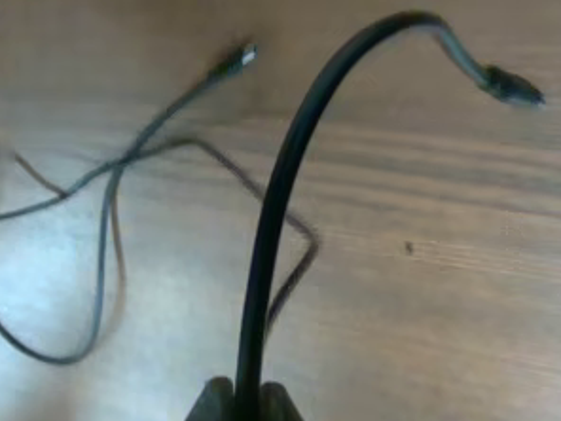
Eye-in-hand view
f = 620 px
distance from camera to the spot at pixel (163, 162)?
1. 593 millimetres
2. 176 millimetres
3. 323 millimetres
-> 3.
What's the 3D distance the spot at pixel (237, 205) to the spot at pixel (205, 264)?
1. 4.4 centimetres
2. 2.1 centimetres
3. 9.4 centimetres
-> 1.
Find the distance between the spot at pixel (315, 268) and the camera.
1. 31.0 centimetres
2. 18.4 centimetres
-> 1.
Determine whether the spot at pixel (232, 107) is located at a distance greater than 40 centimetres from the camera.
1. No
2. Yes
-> 1.
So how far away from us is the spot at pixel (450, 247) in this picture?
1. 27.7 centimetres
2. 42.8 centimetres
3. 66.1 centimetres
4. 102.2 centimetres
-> 1.
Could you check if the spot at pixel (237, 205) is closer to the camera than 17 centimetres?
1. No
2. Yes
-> 1.
